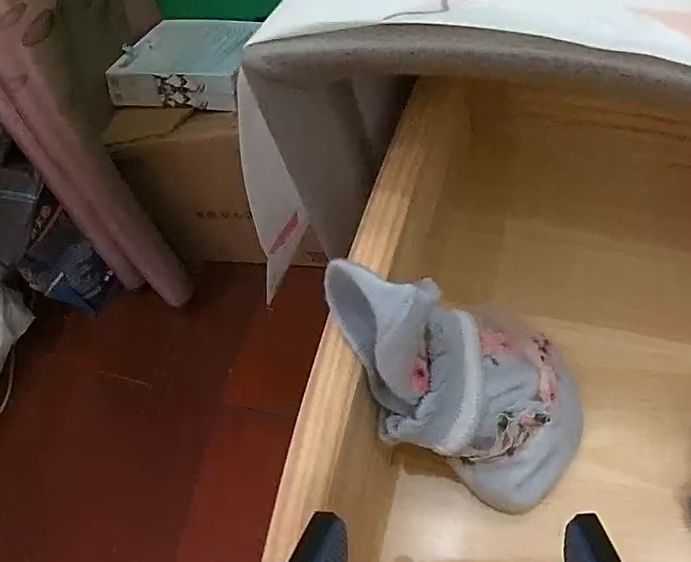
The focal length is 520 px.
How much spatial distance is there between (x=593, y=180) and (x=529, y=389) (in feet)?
0.473

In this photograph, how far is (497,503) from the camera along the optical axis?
17.3 centimetres

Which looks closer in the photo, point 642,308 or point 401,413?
point 401,413

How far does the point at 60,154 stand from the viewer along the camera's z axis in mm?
418

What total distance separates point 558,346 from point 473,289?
0.048 meters

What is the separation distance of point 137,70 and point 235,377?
377 mm

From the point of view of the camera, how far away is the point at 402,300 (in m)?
0.123

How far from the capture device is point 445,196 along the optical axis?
0.236 meters

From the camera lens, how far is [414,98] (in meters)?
0.209

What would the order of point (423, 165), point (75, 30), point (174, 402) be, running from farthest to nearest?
point (174, 402), point (75, 30), point (423, 165)

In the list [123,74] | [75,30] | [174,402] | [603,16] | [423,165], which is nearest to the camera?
[603,16]

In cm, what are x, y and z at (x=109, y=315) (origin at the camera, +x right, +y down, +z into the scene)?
(-35.3, 3.6, 72.3)

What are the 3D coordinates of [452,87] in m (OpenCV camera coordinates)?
(0.043, -0.088, 0.219)

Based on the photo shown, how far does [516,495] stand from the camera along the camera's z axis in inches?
6.52

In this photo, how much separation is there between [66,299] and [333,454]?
0.713m

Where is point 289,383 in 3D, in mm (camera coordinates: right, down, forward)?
(-66, 114, 586)

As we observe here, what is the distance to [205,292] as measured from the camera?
0.689m

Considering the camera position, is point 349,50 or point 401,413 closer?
point 349,50

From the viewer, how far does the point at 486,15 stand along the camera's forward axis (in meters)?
0.124

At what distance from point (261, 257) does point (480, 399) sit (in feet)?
1.733

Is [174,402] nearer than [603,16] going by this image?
No

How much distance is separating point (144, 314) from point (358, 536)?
612 mm

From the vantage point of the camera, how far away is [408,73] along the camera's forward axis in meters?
0.137
